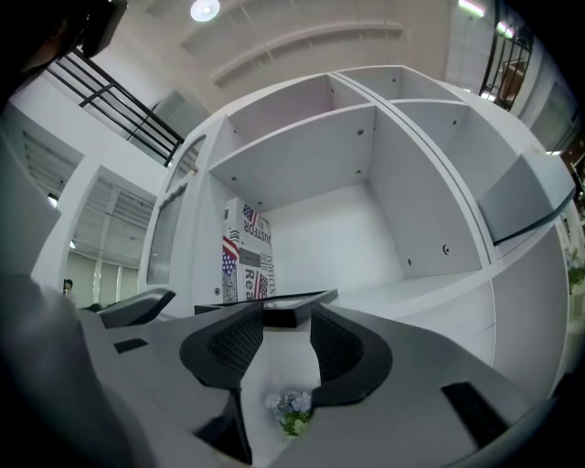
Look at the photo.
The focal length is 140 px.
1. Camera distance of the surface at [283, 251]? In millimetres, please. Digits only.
434
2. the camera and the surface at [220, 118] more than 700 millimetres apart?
No
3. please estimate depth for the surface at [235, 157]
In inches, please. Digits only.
11.1
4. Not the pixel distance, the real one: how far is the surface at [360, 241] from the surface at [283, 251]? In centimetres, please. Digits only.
23.0
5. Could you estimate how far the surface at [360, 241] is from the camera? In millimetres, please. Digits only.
361
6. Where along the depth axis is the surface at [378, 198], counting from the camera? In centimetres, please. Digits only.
35.8
